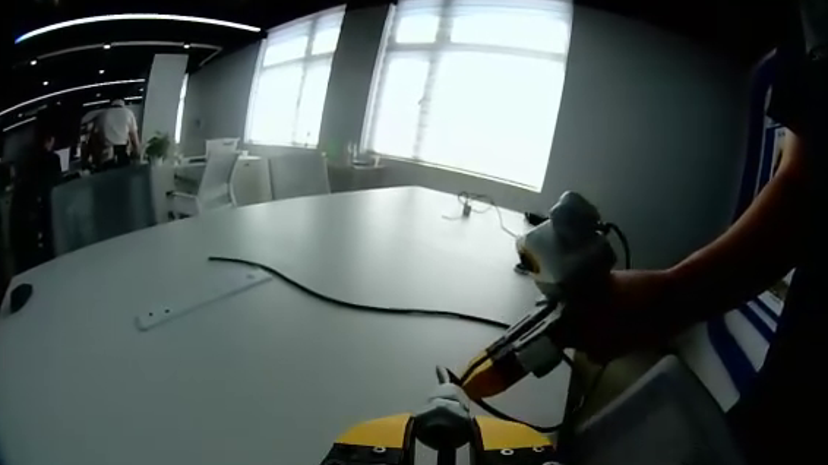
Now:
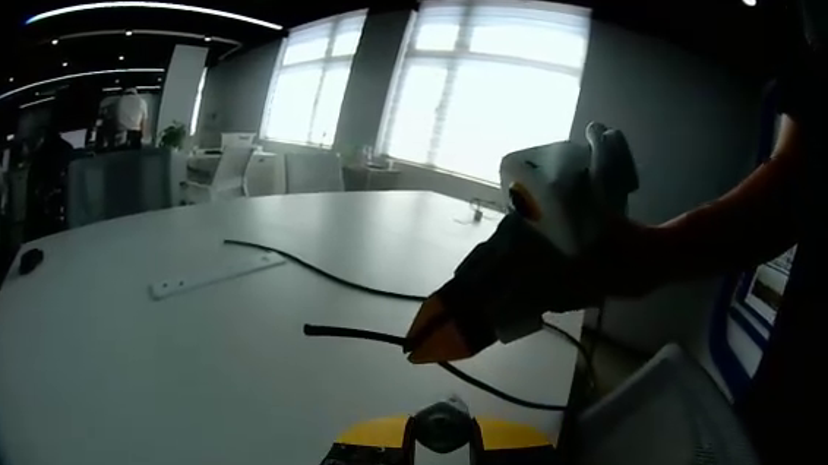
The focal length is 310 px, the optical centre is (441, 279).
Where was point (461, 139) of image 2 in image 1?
[447, 131]
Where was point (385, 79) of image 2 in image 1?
[367, 75]
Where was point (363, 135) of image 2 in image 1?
[347, 132]
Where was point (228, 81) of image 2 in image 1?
[210, 86]
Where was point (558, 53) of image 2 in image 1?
[540, 39]
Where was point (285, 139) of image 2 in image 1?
[270, 141]
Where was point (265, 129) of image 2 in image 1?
[249, 132]
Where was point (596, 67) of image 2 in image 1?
[580, 53]
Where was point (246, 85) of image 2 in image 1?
[228, 89]
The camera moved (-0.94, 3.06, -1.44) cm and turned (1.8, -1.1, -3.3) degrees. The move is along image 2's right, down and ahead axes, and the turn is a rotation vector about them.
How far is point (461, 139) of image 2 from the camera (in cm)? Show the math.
Same point in image 1: (447, 131)
Lens distortion: too large to triangulate
Depth ≈ 258.9 cm
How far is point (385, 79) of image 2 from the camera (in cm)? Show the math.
Same point in image 1: (367, 75)
Lens distortion: too large to triangulate
Depth ≈ 280.8 cm
